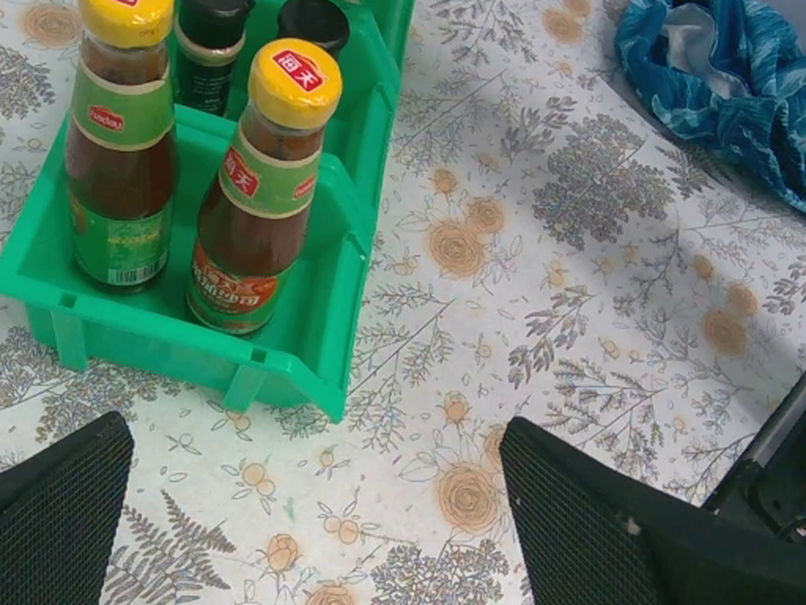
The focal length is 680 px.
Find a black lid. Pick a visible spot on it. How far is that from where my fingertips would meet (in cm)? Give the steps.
Where the fingertips would meet: pixel (317, 424), depth ≈ 14.9 cm
Black lid: pixel (312, 21), depth ≈ 37.2 cm
Forward = object depth − fingertip depth = 37.2 − 14.9 = 22.3 cm
Right of the fingertips ≈ -0.6 cm
Down from the fingertips ≈ -19.4 cm
Straight-line distance = √(forward² + right² + down²) = √(22.3² + (-0.6)² + (-19.4)²) = 29.6 cm
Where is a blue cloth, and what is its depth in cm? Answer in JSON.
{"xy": [706, 76], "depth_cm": 58.6}
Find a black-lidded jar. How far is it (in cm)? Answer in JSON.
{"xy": [214, 8], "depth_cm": 35.7}
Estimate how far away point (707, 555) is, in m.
0.07
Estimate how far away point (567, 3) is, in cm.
61.8
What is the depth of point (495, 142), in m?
0.52
